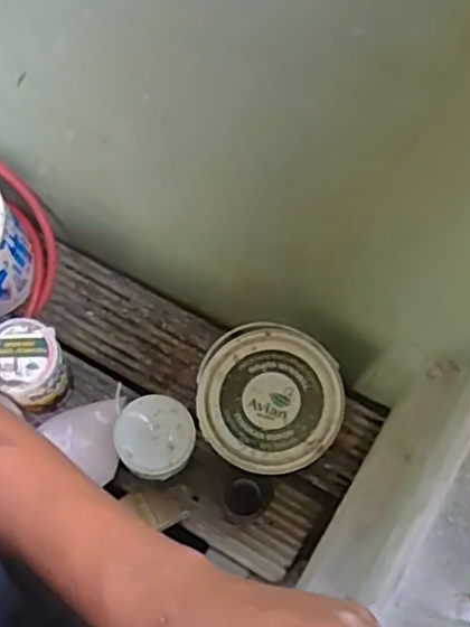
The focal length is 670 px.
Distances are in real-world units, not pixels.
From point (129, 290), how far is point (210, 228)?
10.05 inches

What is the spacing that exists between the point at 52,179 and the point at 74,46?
0.296 meters

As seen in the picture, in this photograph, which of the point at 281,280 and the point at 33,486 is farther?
the point at 281,280

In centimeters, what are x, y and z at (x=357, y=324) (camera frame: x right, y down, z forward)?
(15.4, 2.0, 90.9)

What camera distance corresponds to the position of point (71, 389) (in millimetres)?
1075

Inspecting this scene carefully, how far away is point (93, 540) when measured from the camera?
0.303 metres

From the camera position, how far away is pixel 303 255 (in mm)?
861

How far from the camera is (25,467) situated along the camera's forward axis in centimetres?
35.2

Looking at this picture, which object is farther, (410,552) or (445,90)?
(445,90)

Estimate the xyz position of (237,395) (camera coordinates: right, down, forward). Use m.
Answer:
(0.001, 0.111, 0.879)

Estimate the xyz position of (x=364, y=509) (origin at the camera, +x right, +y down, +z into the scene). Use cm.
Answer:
(15.0, 23.4, 79.0)

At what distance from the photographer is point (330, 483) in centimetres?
105.1

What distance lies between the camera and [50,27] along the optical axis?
0.758m

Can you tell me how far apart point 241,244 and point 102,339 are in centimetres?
32.9

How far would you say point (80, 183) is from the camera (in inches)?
39.22

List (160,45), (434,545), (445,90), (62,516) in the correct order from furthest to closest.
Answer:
1. (160,45)
2. (445,90)
3. (434,545)
4. (62,516)

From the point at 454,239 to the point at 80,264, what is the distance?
0.673m

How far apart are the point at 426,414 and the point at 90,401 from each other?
53.0 cm

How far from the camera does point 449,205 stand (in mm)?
609

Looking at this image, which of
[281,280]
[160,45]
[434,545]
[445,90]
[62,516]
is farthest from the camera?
[281,280]

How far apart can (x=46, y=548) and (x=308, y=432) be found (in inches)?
22.93

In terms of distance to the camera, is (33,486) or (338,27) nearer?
(33,486)

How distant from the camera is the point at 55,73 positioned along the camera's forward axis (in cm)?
80.5
